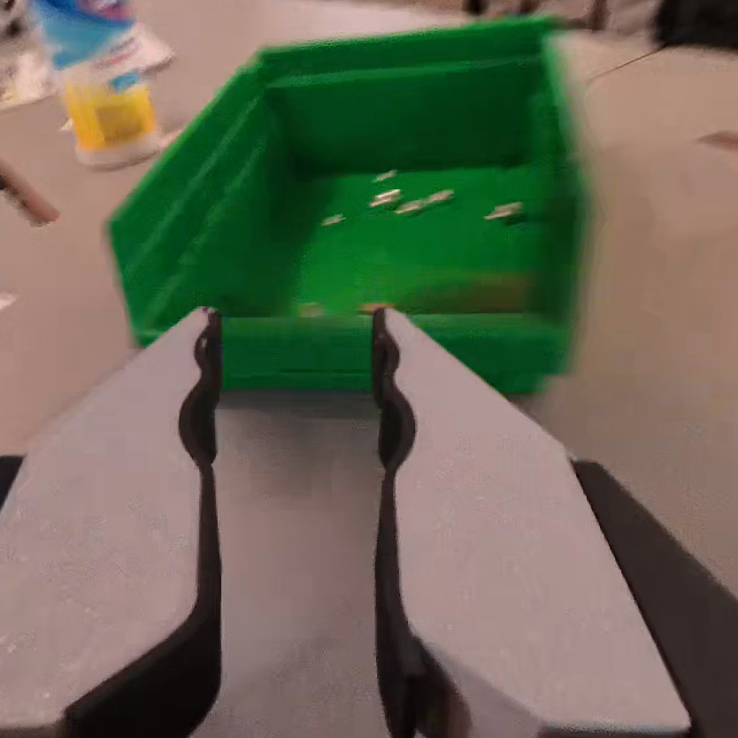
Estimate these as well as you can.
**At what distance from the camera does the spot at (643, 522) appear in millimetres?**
88

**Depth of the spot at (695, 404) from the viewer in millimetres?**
341

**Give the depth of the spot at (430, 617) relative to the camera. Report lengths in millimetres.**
73

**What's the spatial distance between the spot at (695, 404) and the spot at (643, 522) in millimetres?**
278

